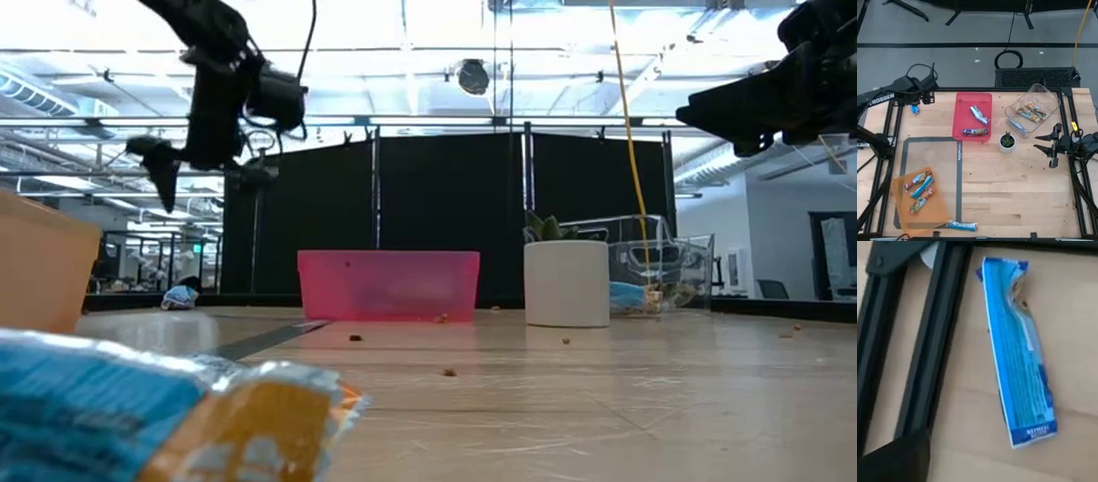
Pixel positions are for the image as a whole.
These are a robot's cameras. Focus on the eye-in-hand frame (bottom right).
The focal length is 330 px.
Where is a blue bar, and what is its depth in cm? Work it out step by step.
Position in the image: (1019, 349)
Endpoints: (1002, 258), (1034, 442)
Size in the image = √((1034 - 1002)² + (442 - 258)²) = 187 px
Actual size ≈ 12.8 cm
Depth = focal length × actual size / size in the image = 330 × 12.8 / 187 = 22.6 cm
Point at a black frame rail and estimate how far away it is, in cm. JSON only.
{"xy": [932, 336], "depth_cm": 24.4}
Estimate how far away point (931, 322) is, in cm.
24.8
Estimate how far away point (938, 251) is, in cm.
24.6
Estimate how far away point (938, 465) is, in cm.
24.8
